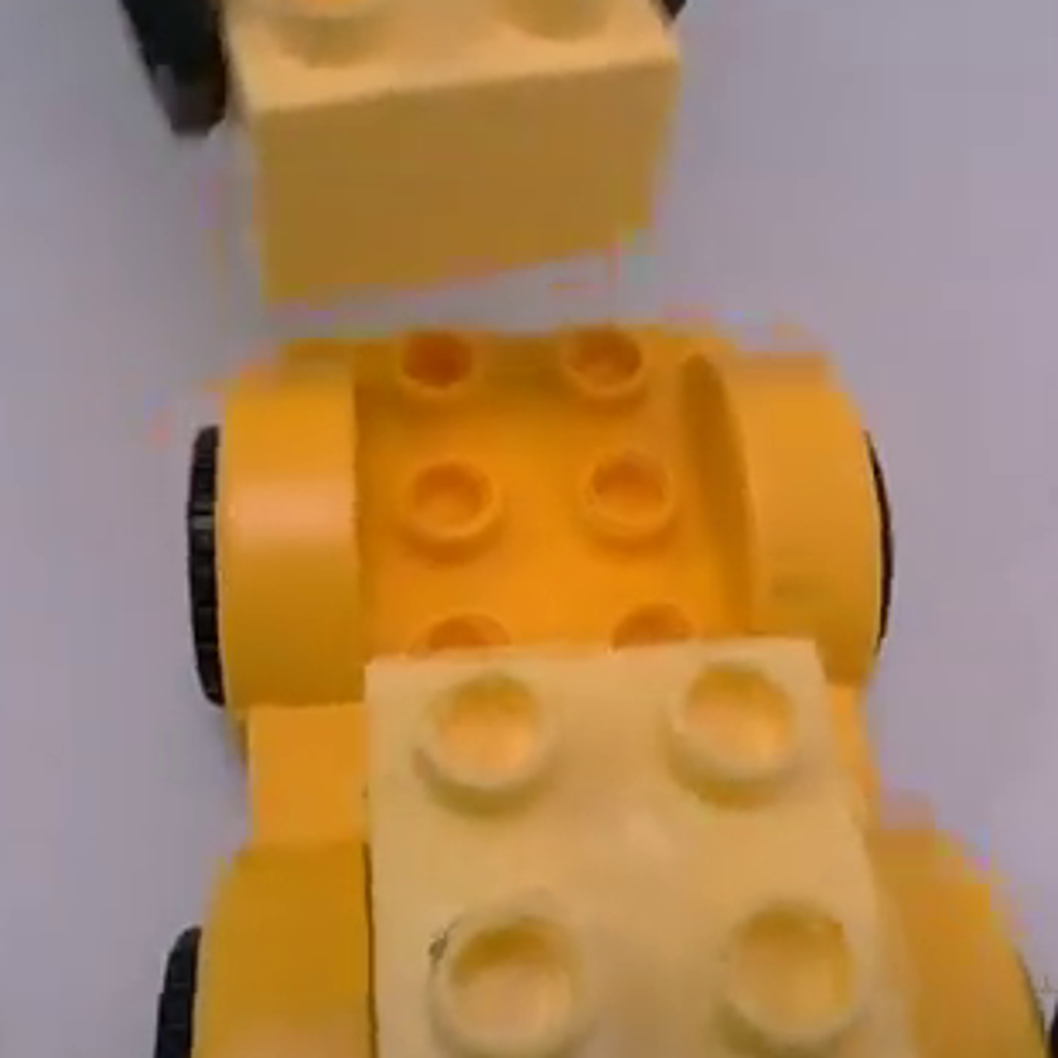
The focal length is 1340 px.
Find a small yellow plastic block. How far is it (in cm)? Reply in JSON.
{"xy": [448, 39], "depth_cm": 9.7}
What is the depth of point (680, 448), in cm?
12.2
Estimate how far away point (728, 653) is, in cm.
9.2
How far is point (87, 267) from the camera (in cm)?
17.2
